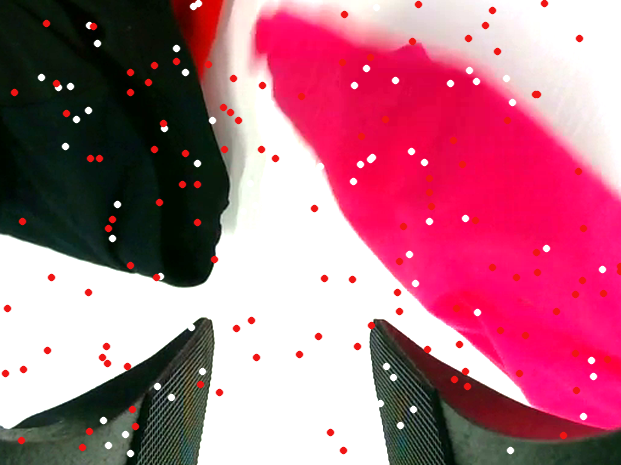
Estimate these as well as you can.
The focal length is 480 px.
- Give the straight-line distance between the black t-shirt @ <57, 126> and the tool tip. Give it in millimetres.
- My estimate: 144 mm.
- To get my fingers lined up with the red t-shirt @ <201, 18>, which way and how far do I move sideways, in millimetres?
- About 43 mm to the left.
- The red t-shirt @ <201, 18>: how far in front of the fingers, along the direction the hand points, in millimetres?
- 157 mm more.
